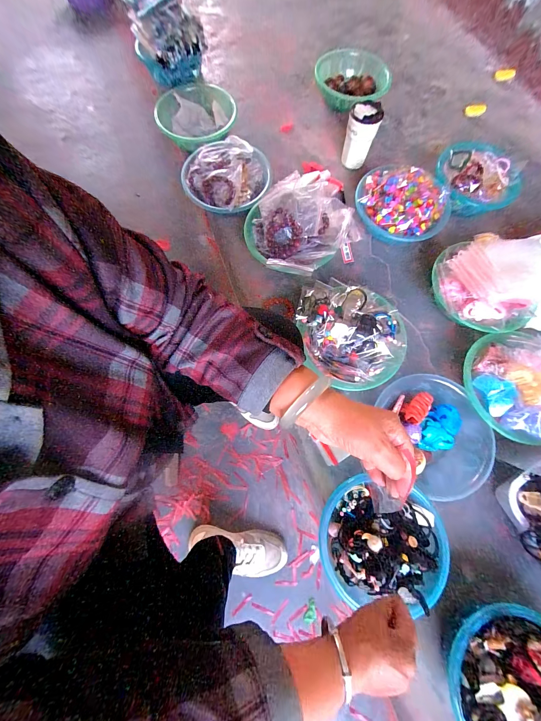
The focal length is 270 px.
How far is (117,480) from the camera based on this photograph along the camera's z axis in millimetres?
235

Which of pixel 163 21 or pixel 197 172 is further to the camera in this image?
pixel 163 21

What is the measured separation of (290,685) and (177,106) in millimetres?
1271

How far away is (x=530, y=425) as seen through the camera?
51.5cm

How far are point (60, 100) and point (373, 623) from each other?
2158mm

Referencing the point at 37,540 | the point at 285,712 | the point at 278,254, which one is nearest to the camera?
the point at 37,540

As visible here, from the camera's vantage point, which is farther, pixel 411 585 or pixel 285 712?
pixel 411 585

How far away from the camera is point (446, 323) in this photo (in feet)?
2.200

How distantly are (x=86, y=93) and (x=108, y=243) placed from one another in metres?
1.742

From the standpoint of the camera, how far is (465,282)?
58.7cm

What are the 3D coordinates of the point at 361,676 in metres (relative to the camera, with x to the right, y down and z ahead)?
(0.094, 0.327, 0.276)

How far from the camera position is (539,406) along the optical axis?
509mm

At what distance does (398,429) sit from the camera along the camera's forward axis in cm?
26.8

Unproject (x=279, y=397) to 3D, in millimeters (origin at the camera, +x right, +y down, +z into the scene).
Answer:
(9, 39, 282)

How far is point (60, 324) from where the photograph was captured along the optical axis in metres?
0.195

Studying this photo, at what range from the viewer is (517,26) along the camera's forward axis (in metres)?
0.900

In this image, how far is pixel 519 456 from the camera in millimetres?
542

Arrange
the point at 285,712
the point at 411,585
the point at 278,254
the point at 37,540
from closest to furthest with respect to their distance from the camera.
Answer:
1. the point at 37,540
2. the point at 285,712
3. the point at 411,585
4. the point at 278,254

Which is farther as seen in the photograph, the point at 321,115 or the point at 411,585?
the point at 321,115

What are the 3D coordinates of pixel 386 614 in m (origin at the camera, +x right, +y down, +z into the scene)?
(0.140, 0.305, 0.321)

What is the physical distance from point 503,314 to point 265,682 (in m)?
0.726

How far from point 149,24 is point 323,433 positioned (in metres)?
1.375
